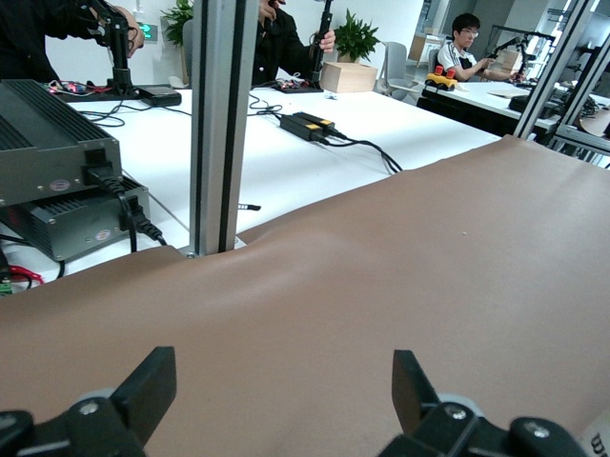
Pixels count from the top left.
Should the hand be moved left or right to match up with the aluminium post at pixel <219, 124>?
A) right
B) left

B

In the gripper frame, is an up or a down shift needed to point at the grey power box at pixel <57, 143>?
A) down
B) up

B

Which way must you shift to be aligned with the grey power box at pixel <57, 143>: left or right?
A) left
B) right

A

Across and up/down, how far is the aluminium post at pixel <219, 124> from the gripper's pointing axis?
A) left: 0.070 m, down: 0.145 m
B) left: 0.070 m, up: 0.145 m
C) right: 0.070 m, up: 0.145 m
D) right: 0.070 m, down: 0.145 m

B

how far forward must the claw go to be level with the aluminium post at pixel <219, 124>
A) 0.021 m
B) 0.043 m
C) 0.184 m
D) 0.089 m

C

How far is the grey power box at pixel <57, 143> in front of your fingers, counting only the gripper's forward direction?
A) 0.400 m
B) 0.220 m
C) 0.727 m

B

